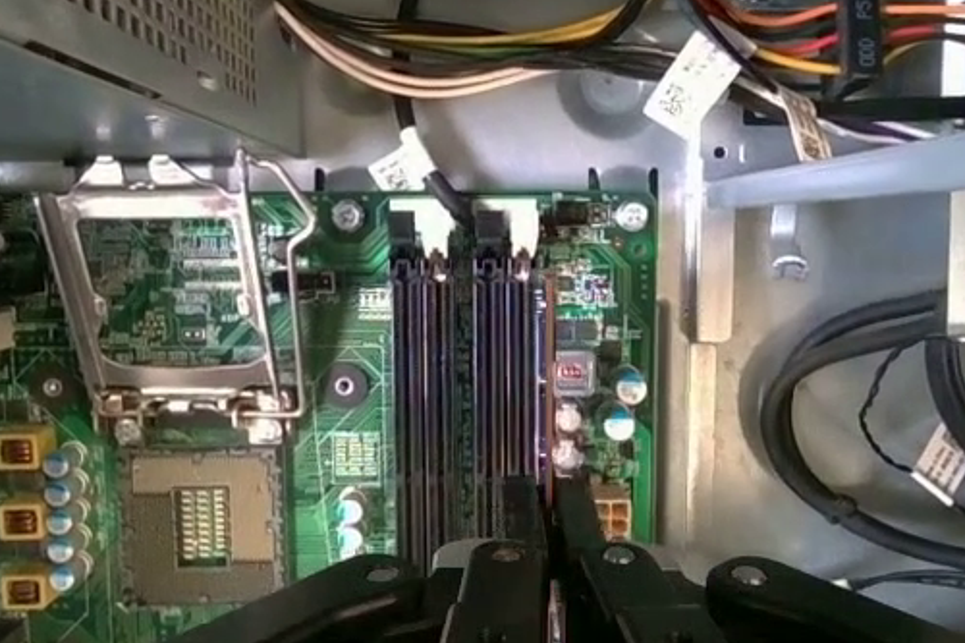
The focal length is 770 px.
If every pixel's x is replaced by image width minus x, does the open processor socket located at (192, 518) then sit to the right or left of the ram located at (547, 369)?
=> right
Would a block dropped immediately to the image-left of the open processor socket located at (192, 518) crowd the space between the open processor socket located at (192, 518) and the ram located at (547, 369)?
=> no
